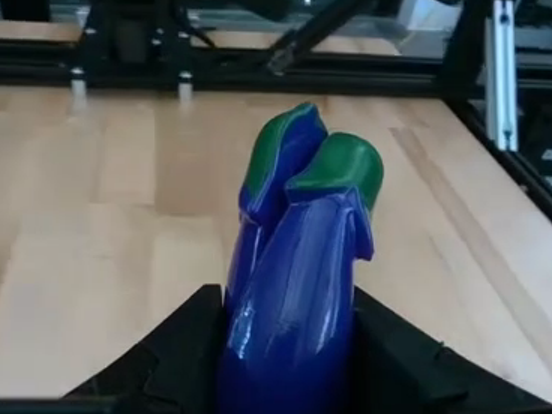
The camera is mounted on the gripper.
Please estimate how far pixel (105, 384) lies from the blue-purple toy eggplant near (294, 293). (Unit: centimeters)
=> 3.3 cm.
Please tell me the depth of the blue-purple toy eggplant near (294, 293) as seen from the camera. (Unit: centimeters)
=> 7.9 cm.
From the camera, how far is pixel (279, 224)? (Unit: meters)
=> 0.089 m.
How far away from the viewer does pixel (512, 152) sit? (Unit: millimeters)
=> 509 mm.
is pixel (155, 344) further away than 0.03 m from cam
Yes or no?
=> Yes.
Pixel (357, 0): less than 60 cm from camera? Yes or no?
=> Yes.
